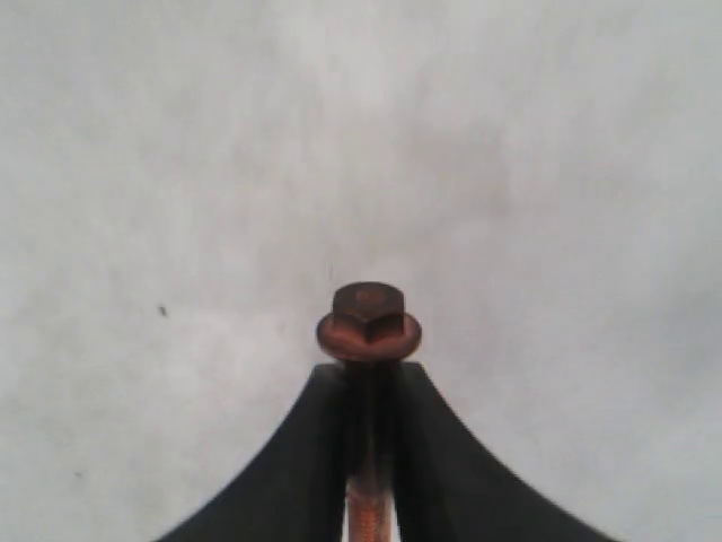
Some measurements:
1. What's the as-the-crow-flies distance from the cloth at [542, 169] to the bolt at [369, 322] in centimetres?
Approximately 18.5 cm
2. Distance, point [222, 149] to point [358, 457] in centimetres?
Approximately 16.1 cm
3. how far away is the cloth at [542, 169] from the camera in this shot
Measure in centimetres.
Approximately 26.0 cm
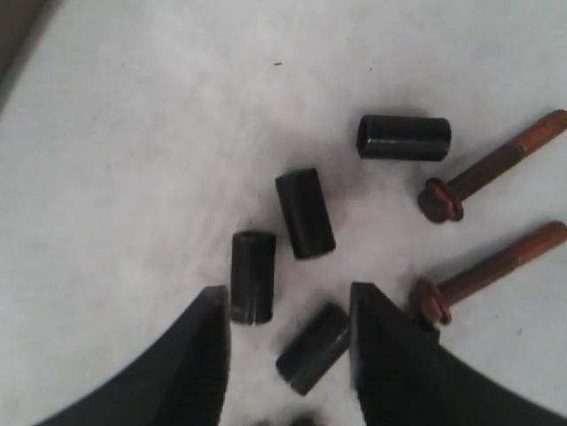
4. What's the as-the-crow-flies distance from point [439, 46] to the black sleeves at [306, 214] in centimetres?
Approximately 9.6 cm
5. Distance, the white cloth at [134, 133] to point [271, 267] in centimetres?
Approximately 7.8 cm
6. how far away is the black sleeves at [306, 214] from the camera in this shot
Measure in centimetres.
Approximately 17.3 cm
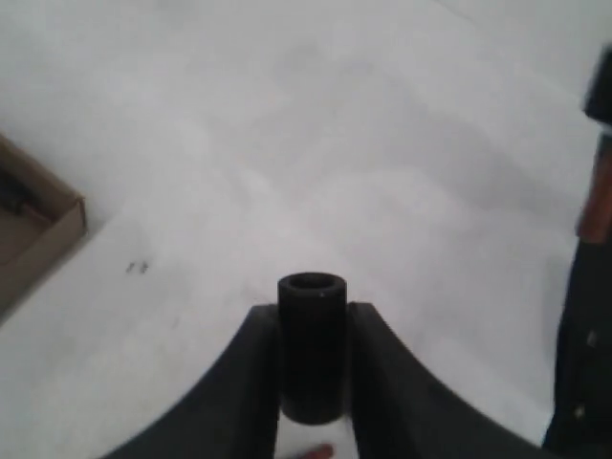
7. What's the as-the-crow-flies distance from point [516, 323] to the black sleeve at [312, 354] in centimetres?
Approximately 39.7 cm
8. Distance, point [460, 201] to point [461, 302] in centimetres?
Approximately 11.5 cm
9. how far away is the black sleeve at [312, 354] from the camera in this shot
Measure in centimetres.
Approximately 10.6 cm
